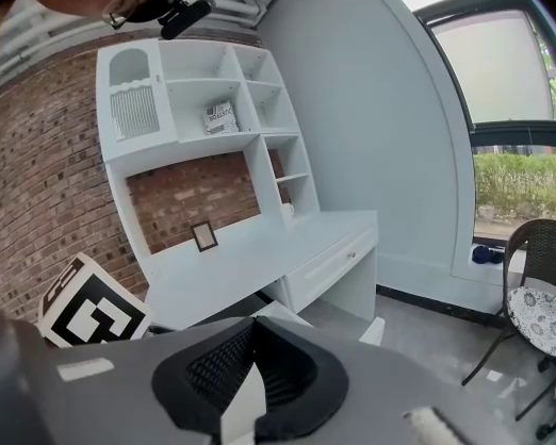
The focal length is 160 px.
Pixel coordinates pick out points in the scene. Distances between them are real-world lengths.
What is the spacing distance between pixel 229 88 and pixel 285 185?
709 millimetres

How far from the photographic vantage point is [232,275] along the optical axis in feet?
1.460

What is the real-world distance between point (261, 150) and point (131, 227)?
0.691 m

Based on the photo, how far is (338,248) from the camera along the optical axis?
53.7cm

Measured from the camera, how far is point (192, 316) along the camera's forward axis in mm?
279

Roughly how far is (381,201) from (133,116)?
1.315 meters

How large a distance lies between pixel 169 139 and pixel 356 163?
1021 millimetres

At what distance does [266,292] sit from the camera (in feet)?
1.710

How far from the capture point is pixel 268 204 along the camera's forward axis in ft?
2.982

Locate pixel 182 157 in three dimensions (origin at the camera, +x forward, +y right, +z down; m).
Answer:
(0.687, -0.459, -0.335)

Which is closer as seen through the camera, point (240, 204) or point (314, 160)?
point (240, 204)

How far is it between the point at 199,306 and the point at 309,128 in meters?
1.283

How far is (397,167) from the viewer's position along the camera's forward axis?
80.4 cm

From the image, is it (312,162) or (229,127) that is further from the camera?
(312,162)

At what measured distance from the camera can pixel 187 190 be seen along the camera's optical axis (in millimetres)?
818

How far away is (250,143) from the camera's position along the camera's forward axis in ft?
2.753

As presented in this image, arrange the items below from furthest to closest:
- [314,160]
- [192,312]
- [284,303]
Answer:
[314,160] → [284,303] → [192,312]

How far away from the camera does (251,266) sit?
0.480 metres

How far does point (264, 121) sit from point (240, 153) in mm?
285

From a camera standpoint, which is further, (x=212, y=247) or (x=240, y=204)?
(x=240, y=204)

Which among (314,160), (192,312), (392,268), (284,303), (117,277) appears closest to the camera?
(192,312)

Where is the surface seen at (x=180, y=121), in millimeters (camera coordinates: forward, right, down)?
(712, -509, -566)

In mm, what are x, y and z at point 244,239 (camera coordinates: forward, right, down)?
(825, -175, 86)
